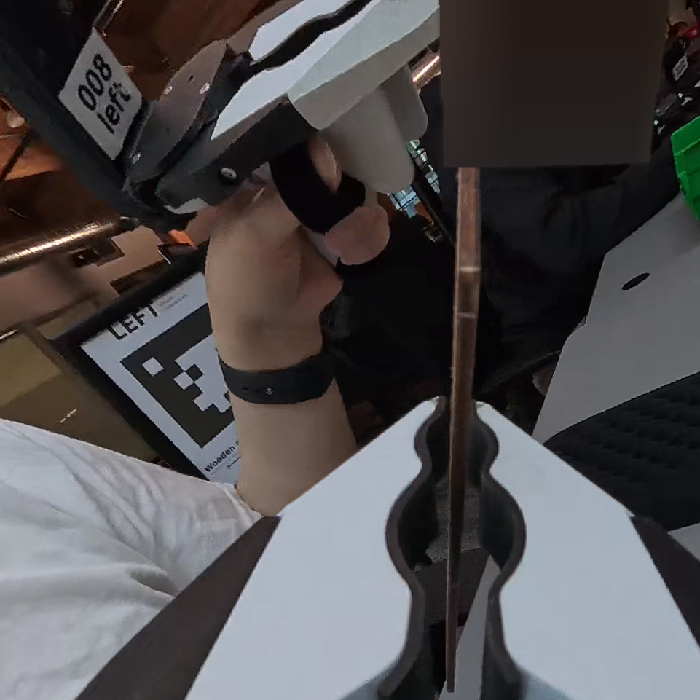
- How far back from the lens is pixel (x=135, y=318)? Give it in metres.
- The camera is 0.873 metres from pixel (x=135, y=318).
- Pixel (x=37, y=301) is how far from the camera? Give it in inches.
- Maybe 226.9 inches.
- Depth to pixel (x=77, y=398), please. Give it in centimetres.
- Looks like 516.9 centimetres.
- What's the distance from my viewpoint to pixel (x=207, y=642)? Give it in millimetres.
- About 74 millimetres from the camera.
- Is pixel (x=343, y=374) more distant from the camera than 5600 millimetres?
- No
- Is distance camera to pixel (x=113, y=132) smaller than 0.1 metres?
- No
